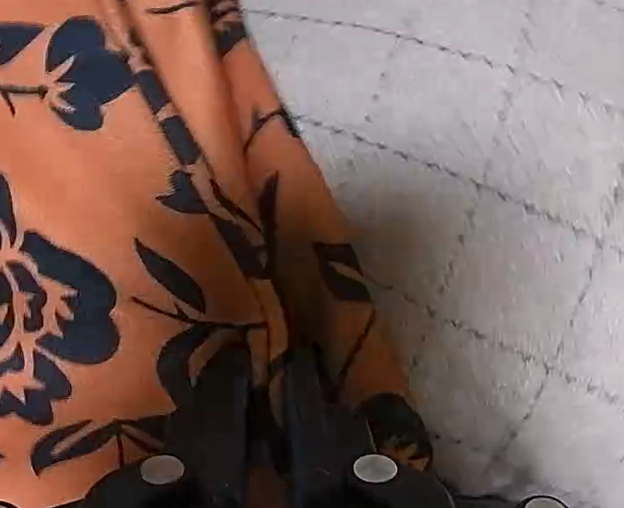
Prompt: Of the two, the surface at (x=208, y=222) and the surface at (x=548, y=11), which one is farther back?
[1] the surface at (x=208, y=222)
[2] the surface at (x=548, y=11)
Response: [2]

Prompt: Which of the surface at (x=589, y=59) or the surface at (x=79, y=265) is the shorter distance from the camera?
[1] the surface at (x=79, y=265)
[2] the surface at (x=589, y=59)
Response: [1]

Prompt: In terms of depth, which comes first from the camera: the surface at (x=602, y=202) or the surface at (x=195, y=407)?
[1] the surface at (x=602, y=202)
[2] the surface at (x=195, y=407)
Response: [2]

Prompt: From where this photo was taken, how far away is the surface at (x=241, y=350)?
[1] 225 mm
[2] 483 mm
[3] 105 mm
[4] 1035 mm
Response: [3]

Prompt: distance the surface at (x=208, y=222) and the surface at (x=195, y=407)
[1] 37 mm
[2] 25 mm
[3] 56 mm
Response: [1]

